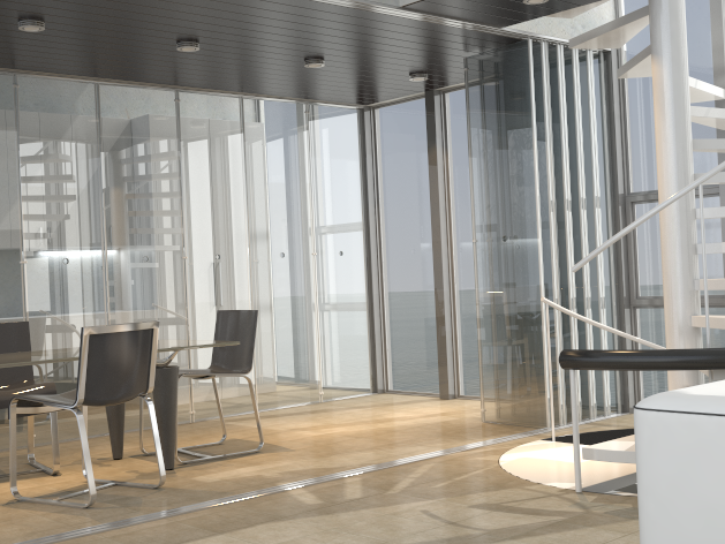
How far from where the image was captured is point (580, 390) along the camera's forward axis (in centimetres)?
717

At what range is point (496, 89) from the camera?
722 centimetres

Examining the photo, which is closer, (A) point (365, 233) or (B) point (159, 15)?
(B) point (159, 15)

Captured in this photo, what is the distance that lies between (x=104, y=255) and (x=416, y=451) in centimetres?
296

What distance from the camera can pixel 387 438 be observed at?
22.8ft

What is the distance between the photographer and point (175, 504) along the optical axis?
205 inches

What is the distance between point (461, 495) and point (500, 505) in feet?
1.01

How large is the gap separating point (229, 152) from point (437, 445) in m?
3.32

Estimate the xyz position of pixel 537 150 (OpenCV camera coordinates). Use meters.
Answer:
(1.22, -0.85, 7.09)

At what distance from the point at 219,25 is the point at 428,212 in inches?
131

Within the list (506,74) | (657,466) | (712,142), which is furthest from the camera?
(506,74)

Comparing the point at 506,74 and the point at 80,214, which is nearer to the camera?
the point at 506,74

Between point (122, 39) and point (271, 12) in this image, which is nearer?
point (271, 12)

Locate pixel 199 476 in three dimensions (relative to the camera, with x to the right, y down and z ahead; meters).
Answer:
(-0.94, 1.18, 5.92)

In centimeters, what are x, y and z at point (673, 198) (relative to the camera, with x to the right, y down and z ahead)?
(148, -35, 483)

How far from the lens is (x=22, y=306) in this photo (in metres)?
7.29

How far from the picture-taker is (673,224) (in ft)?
18.7

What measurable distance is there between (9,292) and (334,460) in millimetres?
2728

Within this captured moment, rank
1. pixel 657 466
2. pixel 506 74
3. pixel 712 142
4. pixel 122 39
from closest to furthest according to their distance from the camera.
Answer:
pixel 657 466 < pixel 712 142 < pixel 122 39 < pixel 506 74

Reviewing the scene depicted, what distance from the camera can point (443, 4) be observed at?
6031mm

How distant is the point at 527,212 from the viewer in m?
7.02

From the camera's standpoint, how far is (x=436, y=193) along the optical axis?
8888mm

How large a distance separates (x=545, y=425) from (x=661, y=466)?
13.3 feet
